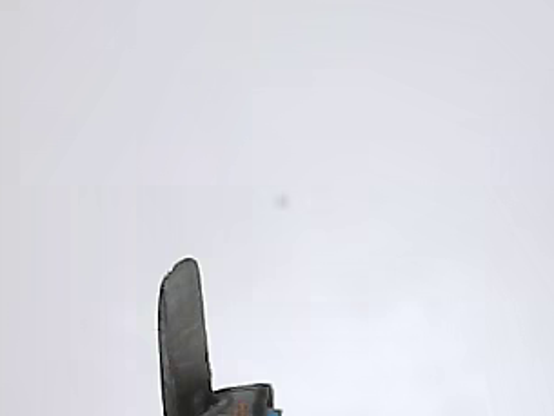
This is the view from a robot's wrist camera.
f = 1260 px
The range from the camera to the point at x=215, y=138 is 32.7 cm.
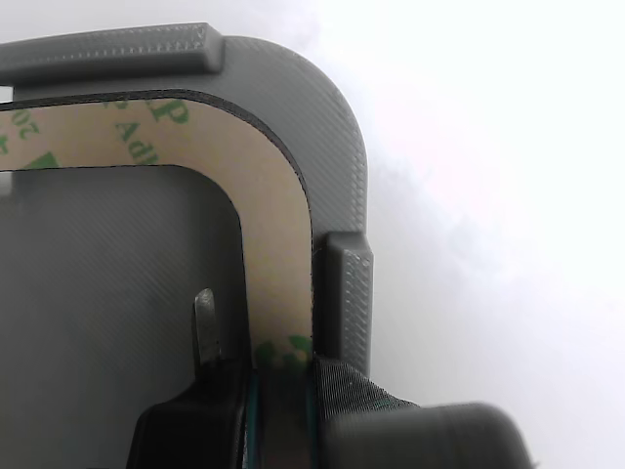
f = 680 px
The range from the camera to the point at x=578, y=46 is 19.1 cm.
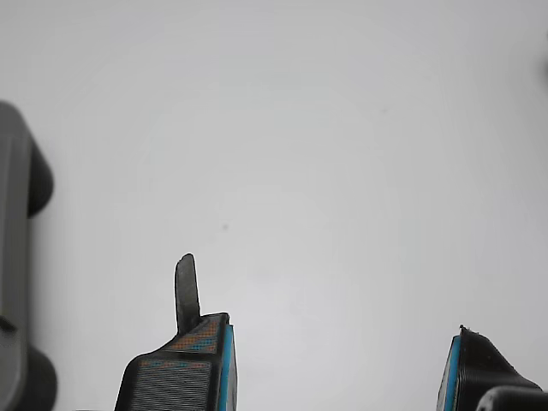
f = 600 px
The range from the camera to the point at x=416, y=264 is 31.0 cm.
